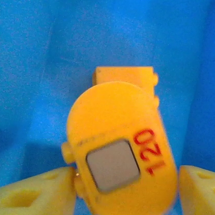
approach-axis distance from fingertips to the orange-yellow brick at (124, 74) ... 6 cm
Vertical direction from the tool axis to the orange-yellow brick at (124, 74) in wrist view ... up
